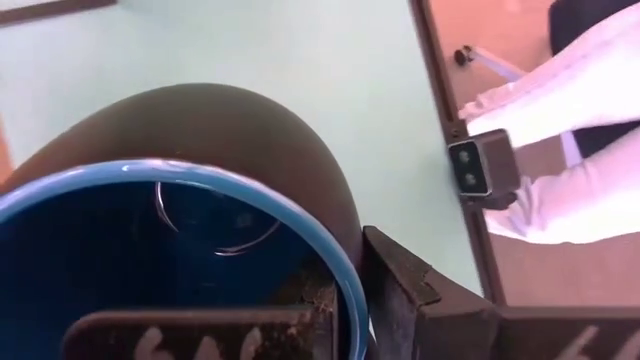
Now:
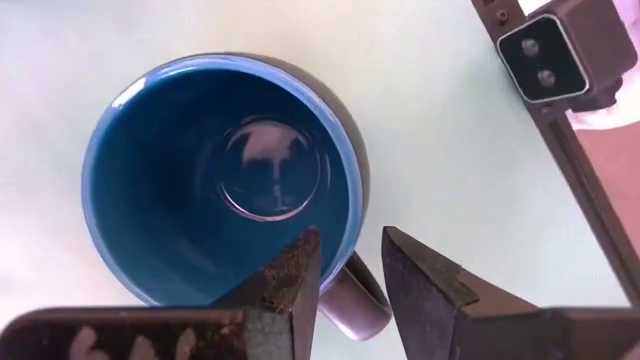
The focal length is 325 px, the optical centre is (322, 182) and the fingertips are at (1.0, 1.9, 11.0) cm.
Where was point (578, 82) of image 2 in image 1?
[484, 187]
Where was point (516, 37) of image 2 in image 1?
[458, 148]
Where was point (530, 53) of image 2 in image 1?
[464, 160]
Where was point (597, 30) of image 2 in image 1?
[500, 159]
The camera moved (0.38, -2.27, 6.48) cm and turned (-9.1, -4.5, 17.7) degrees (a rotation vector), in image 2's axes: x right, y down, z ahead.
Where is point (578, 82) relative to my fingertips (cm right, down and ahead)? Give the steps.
Same point in image 1: (484, 187)
Lens distortion: small
Without the rotation = (484, 187) rotated by (9.1, 4.5, -17.7) degrees = (506, 78)
Parallax in x = 506 - 578 = -72 px
Pixels from centre = 506 - 322 = 184 px
Depth = (focal length · move right - pixels from centre · move ahead) / parallax = (325 · 0.38 - 184 · 6.48) / (-72) = (123.5 - 1192.32) / (-72) = -1068.82 / (-72) = 14.8 cm
Right of the camera ≈ 11.8 cm
Down from the camera ≈ -4.7 cm
Offset = (right, down, depth) - fingertips = (11.8, -4.7, 14.8) - (1.0, 1.9, 11.0) = (10.8, -6.6, 3.8) cm
Is that point where the fingertips would close? no
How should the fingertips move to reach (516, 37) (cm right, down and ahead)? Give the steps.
Same point in image 1: (458, 148)
Lens distortion: small
Without the rotation = (458, 148) rotated by (9.1, 4.5, -17.7) degrees = (468, 45)
Parallax in x = 468 - 516 = -48 px
Pixels from centre = 468 - 322 = 146 px
Depth = (focal length · move right - pixels from centre · move ahead) / parallax = (325 · 0.38 - 146 · 6.48) / (-48) = (123.5 - 946.08) / (-48) = -822.58 / (-48) = 17.1 cm
Right of the camera ≈ 10.3 cm
Down from the camera ≈ -7.8 cm
Offset = (right, down, depth) - fingertips = (10.3, -7.8, 17.1) - (1.0, 1.9, 11.0) = (9.3, -9.7, 6.1) cm
Is that point where the fingertips would close? no
